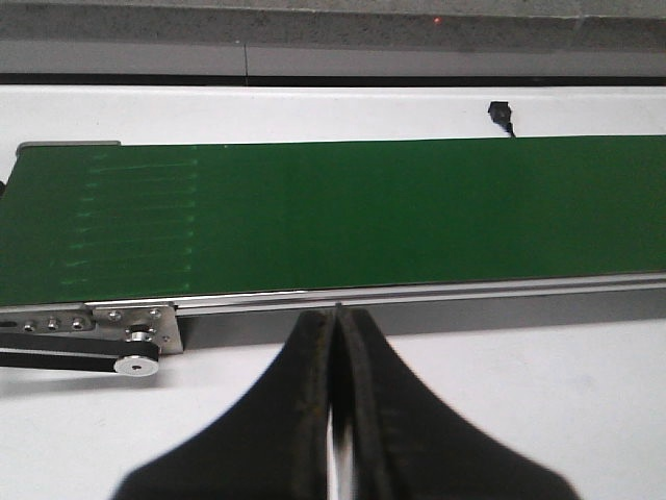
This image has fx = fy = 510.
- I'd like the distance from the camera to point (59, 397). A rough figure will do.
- Approximately 351mm
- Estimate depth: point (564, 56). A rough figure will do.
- Approximately 610mm
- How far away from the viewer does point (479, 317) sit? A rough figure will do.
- Approximately 420mm
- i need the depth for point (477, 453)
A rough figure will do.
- Approximately 65mm
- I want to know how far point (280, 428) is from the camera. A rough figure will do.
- Approximately 70mm
